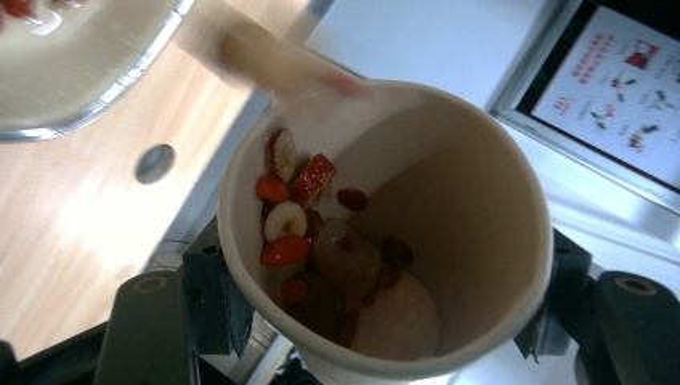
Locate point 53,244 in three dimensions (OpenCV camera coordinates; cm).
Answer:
(-25.8, 4.7, 31.2)

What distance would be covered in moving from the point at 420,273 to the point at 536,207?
68mm

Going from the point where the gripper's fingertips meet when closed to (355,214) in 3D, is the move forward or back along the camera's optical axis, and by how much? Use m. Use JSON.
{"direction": "forward", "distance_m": 0.028}

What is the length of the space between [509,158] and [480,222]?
21mm

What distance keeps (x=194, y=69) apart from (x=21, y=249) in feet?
0.708

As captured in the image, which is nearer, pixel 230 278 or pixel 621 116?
pixel 230 278

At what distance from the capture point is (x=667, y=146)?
1224mm

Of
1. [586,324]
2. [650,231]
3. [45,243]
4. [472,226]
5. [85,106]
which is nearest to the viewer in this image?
[586,324]

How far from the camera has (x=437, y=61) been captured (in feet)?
4.665

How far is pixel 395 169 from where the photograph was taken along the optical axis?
0.408 ft

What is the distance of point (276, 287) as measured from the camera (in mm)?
95

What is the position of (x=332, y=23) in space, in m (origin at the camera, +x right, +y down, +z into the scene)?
(-0.027, -0.745, 1.529)

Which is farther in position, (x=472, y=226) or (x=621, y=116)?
(x=621, y=116)

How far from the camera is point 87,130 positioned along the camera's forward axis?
28.1 cm

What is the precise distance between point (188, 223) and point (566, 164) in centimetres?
161.5

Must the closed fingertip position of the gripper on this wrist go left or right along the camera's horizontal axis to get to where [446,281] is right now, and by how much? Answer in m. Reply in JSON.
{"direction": "right", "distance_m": 0.028}

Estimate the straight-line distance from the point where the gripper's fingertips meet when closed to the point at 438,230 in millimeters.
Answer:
29

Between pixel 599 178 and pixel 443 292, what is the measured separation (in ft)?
4.814

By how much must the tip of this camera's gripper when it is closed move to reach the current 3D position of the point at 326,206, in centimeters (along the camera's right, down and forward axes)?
(-1.3, -0.2, 1.6)

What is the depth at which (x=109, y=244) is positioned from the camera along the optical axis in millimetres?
375

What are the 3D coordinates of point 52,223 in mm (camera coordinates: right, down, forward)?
(-248, 27, 299)

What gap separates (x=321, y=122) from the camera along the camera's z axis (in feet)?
0.332

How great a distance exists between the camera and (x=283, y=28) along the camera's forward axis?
433mm

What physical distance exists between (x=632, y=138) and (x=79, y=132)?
5.252 ft

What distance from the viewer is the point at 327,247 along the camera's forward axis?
4.32 inches

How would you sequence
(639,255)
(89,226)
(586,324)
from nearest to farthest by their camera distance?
1. (586,324)
2. (89,226)
3. (639,255)

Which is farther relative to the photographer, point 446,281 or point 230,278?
point 446,281
